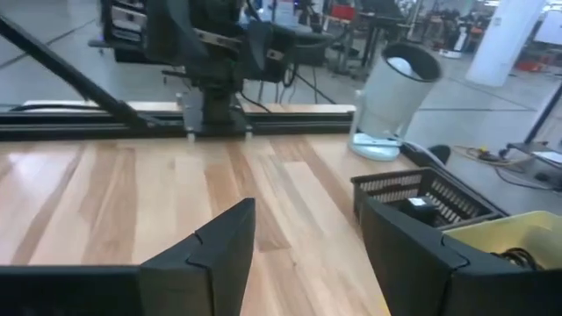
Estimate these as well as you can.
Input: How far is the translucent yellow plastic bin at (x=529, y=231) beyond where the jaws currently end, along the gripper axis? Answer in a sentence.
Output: Along where the gripper points, the separation between its tips and the translucent yellow plastic bin is 207 mm.
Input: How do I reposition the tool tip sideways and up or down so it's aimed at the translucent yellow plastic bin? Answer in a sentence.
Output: To center the translucent yellow plastic bin on the tool axis, the gripper moves 300 mm to the right and 154 mm down.
